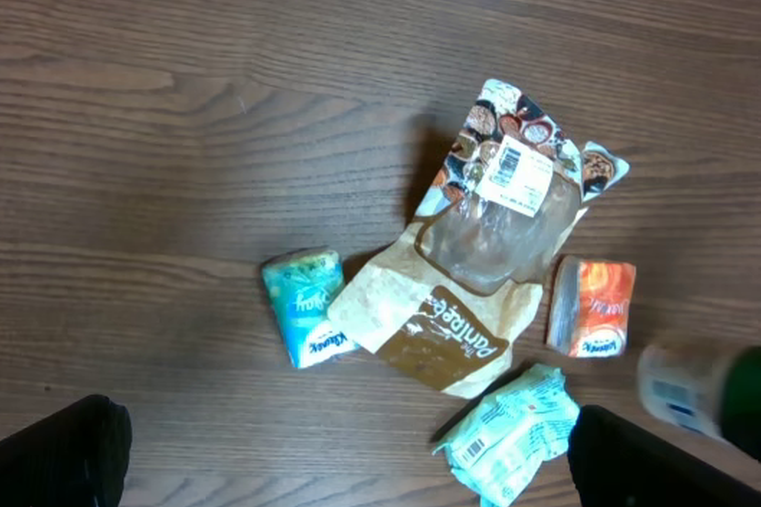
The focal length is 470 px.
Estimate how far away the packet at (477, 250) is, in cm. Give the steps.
Actual size ≈ 18.8 cm
Edge pixels: (398, 368), (560, 129)
Size in pixels = sqrt((560 - 398)^2 + (368 - 129)^2) = 289 px
Distance = focal length * actual size / size in pixels = 470 * 18.8 / 289 = 30.6 cm
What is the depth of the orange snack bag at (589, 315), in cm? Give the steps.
Actual size ≈ 7.4 cm
Edge pixels: (584, 356), (597, 261)
Size in pixels = sqrt((597 - 584)^2 + (356 - 261)^2) = 96 px
Distance = focal length * actual size / size in pixels = 470 * 7.4 / 96 = 36.2 cm
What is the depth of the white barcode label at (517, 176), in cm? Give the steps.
Actual size ≈ 3.8 cm
Edge pixels: (504, 204), (532, 149)
Size in pixels = sqrt((532 - 504)^2 + (204 - 149)^2) = 62 px
Distance = focal length * actual size / size in pixels = 470 * 3.8 / 62 = 28.8 cm
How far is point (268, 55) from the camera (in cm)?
32.3
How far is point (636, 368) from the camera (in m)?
0.400
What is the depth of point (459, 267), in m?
0.326
